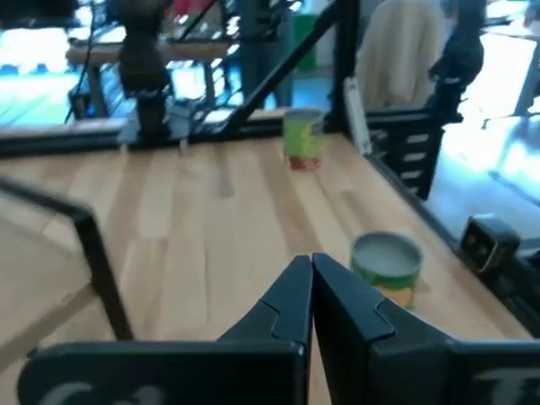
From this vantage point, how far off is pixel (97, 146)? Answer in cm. 66.4 centimeters or so.
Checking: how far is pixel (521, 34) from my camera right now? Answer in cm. Roughly 289.5 centimeters.
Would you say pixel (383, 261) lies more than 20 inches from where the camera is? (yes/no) No.
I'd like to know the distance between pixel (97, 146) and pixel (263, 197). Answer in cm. ~35.0 centimeters
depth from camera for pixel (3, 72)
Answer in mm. It's roughly 3810 millimeters from the lens.
